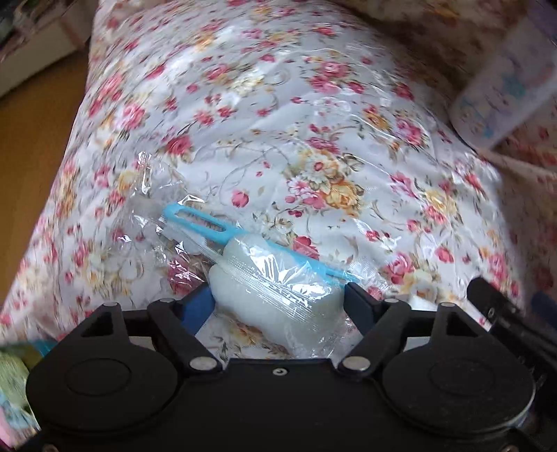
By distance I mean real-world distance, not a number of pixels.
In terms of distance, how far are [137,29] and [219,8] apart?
0.122m

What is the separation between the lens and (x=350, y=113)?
197 mm

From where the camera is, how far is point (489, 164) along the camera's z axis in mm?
180

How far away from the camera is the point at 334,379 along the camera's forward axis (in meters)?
0.055

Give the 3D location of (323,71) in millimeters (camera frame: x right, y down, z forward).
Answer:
(40, -147, 211)

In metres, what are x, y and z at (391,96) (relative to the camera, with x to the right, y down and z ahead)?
(0.103, -0.122, 0.205)

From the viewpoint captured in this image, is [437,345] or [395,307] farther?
[395,307]

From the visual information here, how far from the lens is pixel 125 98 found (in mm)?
199

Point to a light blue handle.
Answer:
(205,223)

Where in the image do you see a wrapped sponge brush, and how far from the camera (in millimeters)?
(274, 277), 132 millimeters

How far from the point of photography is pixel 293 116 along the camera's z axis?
19.5cm

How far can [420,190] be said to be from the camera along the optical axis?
181mm

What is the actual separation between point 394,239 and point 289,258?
0.271ft

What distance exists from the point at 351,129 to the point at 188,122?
133mm

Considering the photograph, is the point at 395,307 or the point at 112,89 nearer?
the point at 395,307

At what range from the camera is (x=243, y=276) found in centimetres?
13.2

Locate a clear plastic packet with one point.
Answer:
(274, 296)

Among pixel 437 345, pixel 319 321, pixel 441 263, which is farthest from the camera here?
pixel 441 263

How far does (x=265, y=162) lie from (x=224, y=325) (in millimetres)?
116

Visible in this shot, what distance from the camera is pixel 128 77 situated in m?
0.213
